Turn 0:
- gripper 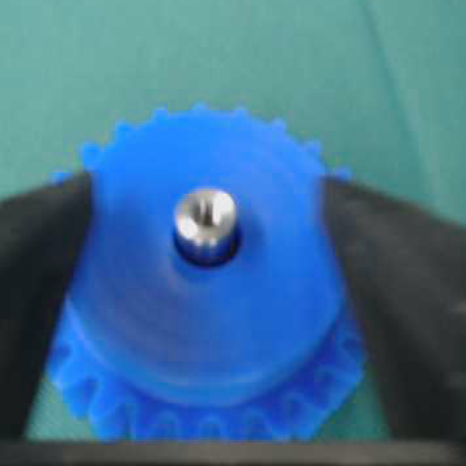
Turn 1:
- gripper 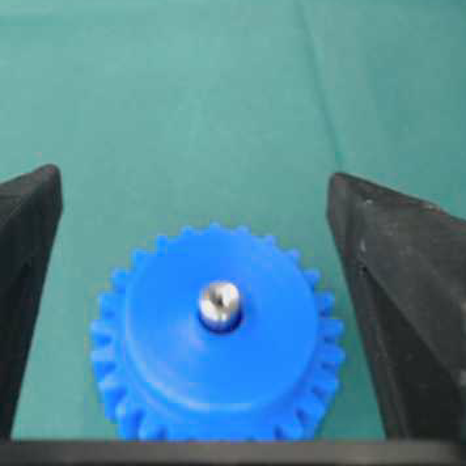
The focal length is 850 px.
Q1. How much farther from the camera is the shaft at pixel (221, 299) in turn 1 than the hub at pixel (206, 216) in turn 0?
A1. 8.4 centimetres.

